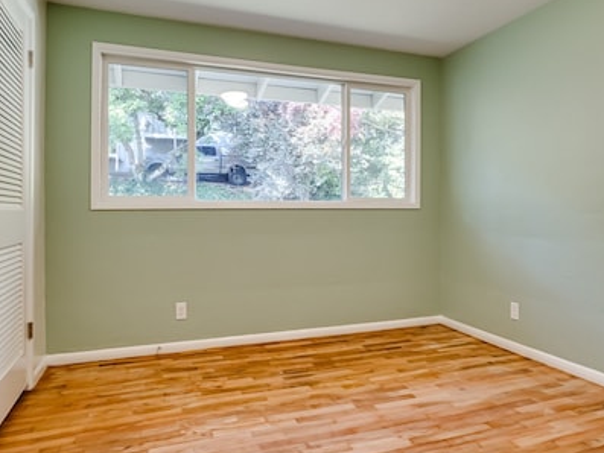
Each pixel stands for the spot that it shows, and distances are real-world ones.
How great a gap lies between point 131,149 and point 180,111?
1.44 feet

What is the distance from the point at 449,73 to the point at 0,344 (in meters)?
3.68

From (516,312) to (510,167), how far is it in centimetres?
105

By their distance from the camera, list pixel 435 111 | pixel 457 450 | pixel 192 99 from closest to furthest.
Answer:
pixel 457 450
pixel 192 99
pixel 435 111

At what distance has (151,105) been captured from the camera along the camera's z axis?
10.2 feet

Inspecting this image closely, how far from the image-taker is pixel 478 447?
1.84m

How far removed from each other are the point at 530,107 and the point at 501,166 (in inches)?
18.5

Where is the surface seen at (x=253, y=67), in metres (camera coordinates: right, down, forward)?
(-0.36, -1.20, 3.24)

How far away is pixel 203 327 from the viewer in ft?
10.5

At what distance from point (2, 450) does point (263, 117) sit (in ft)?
8.25

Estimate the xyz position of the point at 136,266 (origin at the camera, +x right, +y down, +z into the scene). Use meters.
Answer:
(-1.14, 0.28, 3.04)

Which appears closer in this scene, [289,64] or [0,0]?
[0,0]

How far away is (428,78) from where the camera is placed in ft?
12.4

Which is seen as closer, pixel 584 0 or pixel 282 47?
pixel 584 0

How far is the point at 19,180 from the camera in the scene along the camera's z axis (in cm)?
225

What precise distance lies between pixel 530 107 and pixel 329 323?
2.20m

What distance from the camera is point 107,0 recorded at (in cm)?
278

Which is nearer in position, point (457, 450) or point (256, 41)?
point (457, 450)

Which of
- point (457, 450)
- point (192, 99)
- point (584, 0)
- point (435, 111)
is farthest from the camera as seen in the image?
point (435, 111)

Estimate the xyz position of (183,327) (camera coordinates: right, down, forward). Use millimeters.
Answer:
(-848, 726, 3149)

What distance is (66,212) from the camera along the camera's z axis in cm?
289

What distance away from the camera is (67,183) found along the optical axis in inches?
114

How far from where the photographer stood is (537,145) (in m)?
2.88
